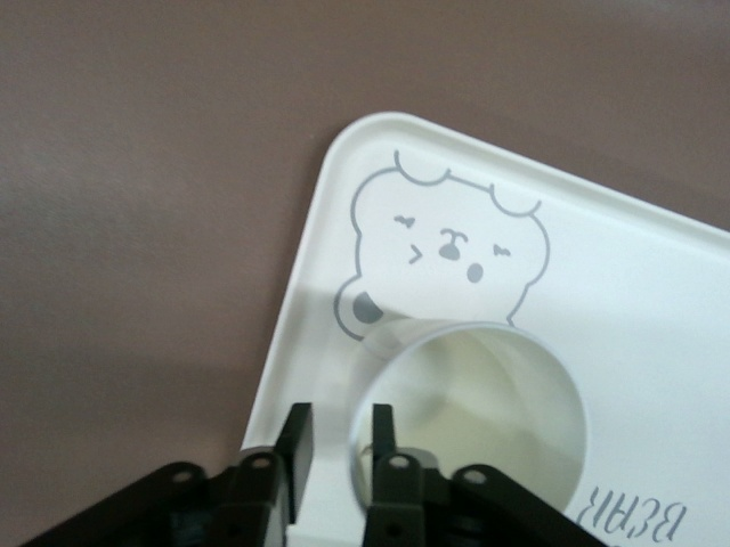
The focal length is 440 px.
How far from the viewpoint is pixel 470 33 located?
21.4 centimetres

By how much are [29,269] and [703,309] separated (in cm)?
33.2

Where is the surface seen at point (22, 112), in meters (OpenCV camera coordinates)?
(-0.142, -0.068, 0.180)

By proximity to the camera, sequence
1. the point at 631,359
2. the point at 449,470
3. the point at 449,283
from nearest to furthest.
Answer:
1. the point at 449,470
2. the point at 449,283
3. the point at 631,359

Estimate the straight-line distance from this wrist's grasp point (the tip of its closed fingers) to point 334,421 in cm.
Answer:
3.9

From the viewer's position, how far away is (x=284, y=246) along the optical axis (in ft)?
0.662

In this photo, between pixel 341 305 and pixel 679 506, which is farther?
pixel 679 506

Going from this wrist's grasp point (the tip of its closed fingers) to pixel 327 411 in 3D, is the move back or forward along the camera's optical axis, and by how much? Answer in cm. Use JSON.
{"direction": "forward", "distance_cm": 3.8}

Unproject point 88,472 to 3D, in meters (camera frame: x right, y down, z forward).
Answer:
(-0.122, 0.084, 0.190)

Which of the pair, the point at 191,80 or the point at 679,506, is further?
the point at 679,506

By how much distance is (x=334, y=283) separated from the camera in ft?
0.663

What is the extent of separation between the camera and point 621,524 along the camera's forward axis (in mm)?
238

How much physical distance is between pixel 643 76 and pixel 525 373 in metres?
0.173

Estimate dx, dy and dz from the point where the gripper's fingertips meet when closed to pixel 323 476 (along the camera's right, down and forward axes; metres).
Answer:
(-0.010, 0.029, 0.038)

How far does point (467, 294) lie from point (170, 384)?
142 millimetres

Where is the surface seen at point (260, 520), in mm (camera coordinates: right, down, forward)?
(-22, 50, 91)

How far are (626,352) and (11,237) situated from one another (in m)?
0.295

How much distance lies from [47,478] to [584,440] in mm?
219

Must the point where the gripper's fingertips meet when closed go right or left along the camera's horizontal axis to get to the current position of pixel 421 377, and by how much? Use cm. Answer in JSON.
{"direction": "right", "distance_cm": 3.5}

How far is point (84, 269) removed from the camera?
0.613 ft

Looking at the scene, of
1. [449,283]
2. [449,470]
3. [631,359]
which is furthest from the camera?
[631,359]

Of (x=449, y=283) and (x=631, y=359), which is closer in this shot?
(x=449, y=283)

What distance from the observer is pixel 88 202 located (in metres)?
0.186

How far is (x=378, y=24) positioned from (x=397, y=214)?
0.090 meters

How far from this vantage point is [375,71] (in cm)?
20.6

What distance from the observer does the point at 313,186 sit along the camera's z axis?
203mm

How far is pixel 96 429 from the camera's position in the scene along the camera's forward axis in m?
0.190
